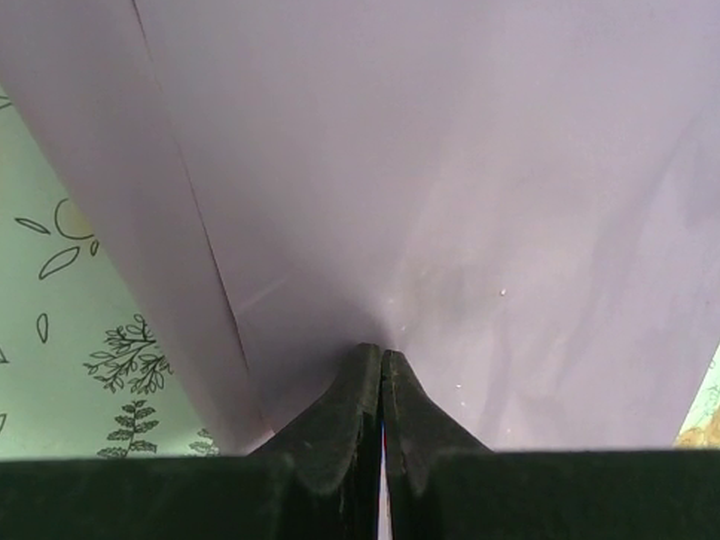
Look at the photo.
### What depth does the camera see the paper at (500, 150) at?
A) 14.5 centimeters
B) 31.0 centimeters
A

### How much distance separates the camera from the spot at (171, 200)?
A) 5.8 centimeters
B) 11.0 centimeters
B

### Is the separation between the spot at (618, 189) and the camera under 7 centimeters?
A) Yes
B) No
B

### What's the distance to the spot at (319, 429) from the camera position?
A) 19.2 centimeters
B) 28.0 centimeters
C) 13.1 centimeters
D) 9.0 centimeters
D

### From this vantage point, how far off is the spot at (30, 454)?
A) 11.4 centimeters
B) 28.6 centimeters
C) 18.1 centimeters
A

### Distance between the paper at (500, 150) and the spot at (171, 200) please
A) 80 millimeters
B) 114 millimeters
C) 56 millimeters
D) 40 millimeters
A

